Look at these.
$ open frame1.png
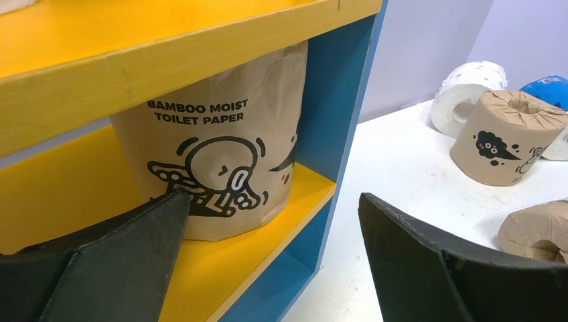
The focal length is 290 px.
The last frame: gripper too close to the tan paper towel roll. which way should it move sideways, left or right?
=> Left
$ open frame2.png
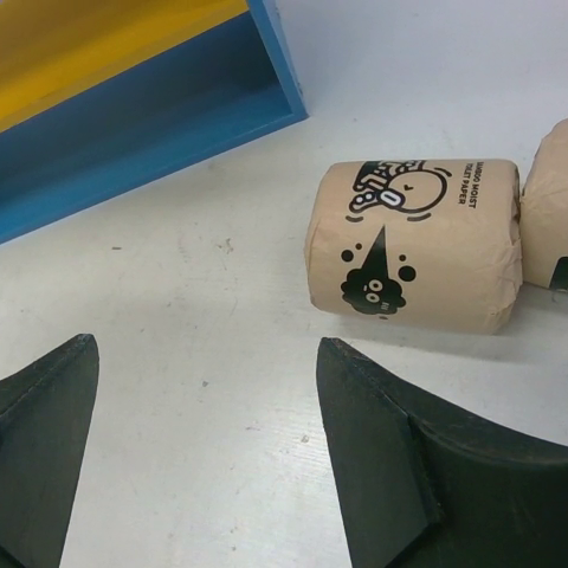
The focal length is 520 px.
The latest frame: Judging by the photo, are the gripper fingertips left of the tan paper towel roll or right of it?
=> Left
